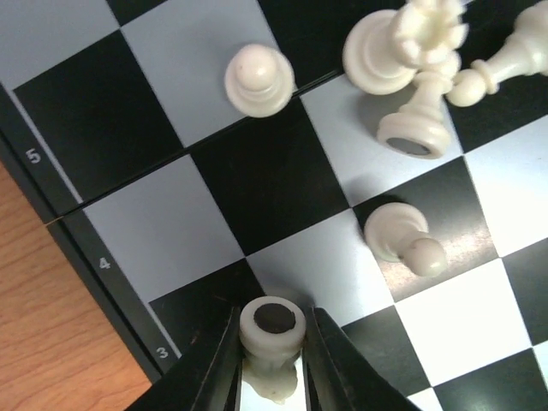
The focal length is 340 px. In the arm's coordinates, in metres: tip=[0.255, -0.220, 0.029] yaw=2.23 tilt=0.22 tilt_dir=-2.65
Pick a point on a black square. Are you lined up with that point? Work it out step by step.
Black square: at (267, 173)
Going straight down, the gripper lands at: (273, 327)
Offset right in the picture ≈ -0.001 m
Offset up in the picture ≈ 0.044 m
Picture right, in the arm's axes = (cos(yaw), sin(yaw)) = (cos(2.23), sin(2.23)) = (-0.612, 0.790)
Picture up, in the arm's axes = (-sin(yaw), cos(yaw)) = (-0.790, -0.612)
Move = offset right × picture right + offset up × picture up = -0.001 × (-0.612, 0.790) + 0.044 × (-0.790, -0.612) = (-0.034, -0.028) m
Goal = tip + move = (0.255, -0.220) + (-0.034, -0.028) = (0.221, -0.248) m
Length of the move = √((-0.034)² + (-0.028)²) = 0.044 m
Lined up (within 0.02 m)? 0.044 ≥ 0.02, so no
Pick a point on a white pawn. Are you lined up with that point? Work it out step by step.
White pawn: at (396, 227)
Going straight down, the gripper lands at: (273, 327)
Offset right in the picture ≈ 0.030 m
Offset up in the picture ≈ 0.032 m
Picture right, in the arm's axes = (cos(yaw), sin(yaw)) = (cos(2.23), sin(2.23)) = (-0.612, 0.790)
Picture up, in the arm's axes = (-sin(yaw), cos(yaw)) = (-0.790, -0.612)
Move = offset right × picture right + offset up × picture up = 0.030 × (-0.612, 0.790) + 0.032 × (-0.790, -0.612) = (-0.044, 0.004) m
Goal = tip + move = (0.255, -0.220) + (-0.044, 0.004) = (0.211, -0.216) m
Length of the move = √((-0.044)² + 0.004²) = 0.044 m
Lined up (within 0.02 m)? 0.044 ≥ 0.02, so no
